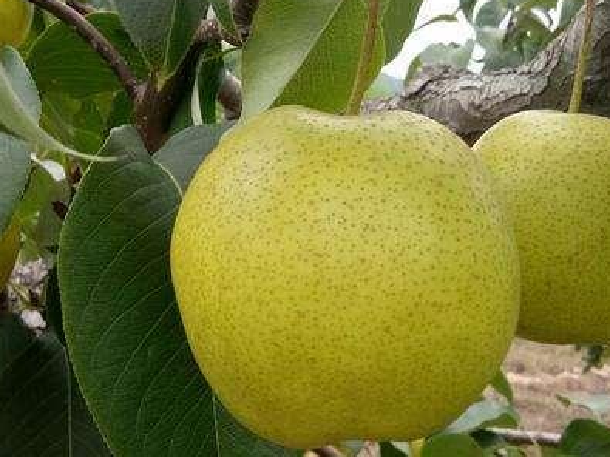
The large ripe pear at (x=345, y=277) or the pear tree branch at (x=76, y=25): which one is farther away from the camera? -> the pear tree branch
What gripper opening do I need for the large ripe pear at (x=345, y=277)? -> 8.9 cm
